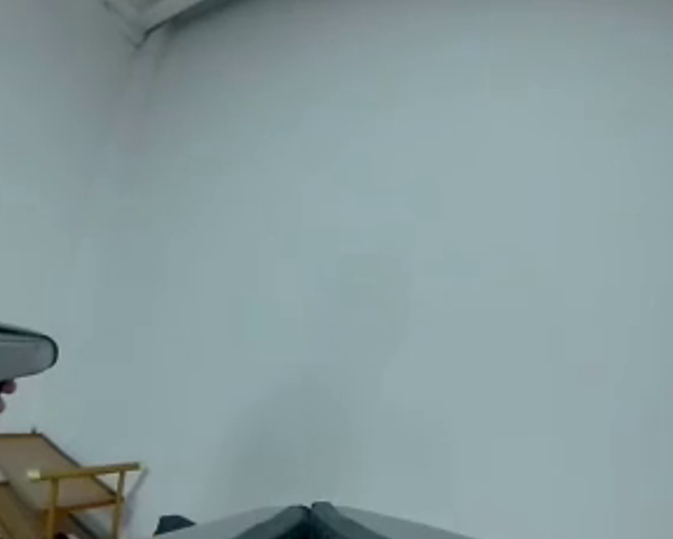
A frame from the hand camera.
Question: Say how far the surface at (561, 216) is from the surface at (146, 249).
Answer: The surface at (561, 216) and the surface at (146, 249) sit about 141.7cm from each other.

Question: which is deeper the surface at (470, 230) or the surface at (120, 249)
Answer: Of the surface at (470, 230) and the surface at (120, 249), the one farther from the camera is the surface at (120, 249).

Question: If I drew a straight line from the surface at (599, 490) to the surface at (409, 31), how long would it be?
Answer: The actual distance between the surface at (599, 490) and the surface at (409, 31) is close to 146.5cm.

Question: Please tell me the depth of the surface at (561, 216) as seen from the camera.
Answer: In camera coordinates, the surface at (561, 216) has a depth of 82.1cm.

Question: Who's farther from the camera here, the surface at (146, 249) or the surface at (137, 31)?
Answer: Of the surface at (146, 249) and the surface at (137, 31), the one with the larger depth is the surface at (137, 31).

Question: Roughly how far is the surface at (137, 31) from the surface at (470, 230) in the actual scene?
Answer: distance from the surface at (137, 31) to the surface at (470, 230) is roughly 206.4cm

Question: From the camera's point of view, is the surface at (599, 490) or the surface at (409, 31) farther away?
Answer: Of the surface at (409, 31) and the surface at (599, 490), the one farther from the camera is the surface at (409, 31).

